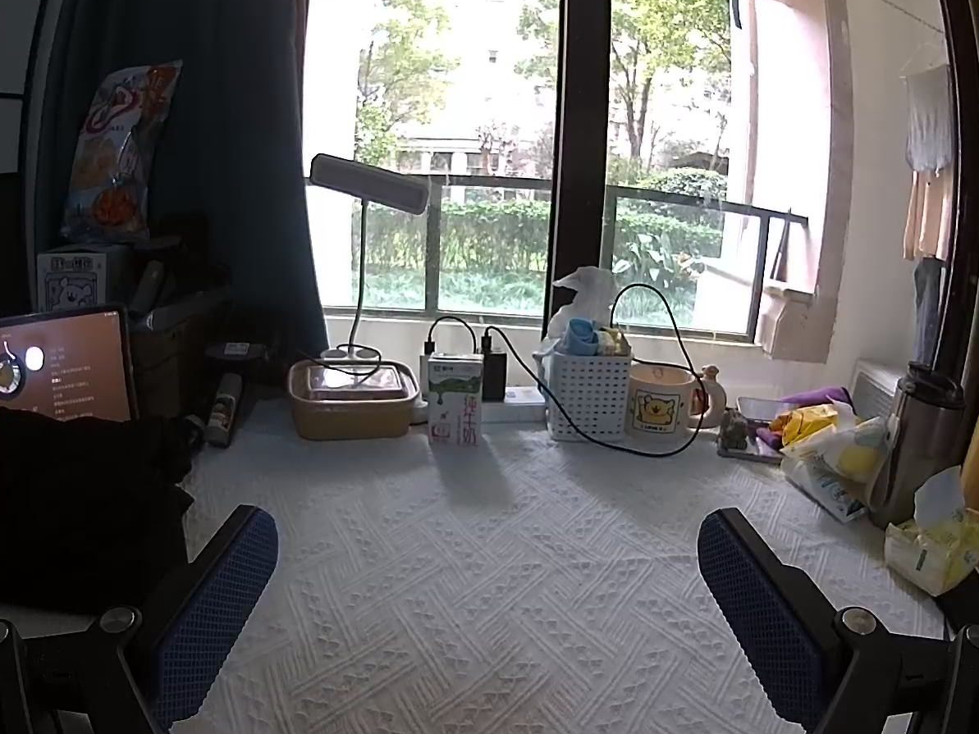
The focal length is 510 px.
Measured point to point, the tan lidded container at pixel (351, 409) and the desk lamp at pixel (371, 183) are 27.1 cm apart.
The nearer to the camera, of the small milk carton and the steel flask, is the steel flask.
To fit around the small milk carton, the fingers should spread 6.3 cm.
The depth at the white basket is 61.1 cm.
